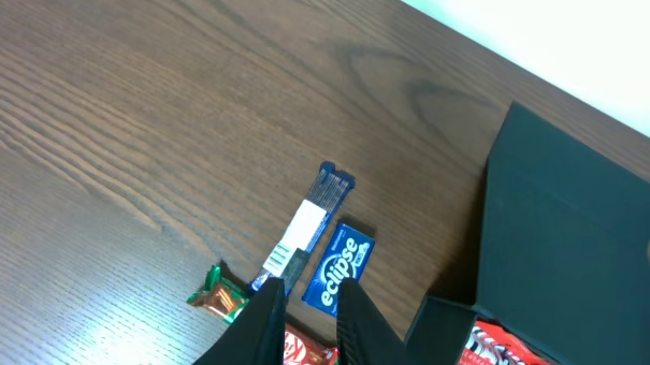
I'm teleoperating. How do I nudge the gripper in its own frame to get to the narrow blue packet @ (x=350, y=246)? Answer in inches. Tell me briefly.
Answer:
Go 1.5 inches right, 5.0 inches down and 7.2 inches forward.
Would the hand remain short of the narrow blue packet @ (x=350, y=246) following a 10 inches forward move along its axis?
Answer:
No
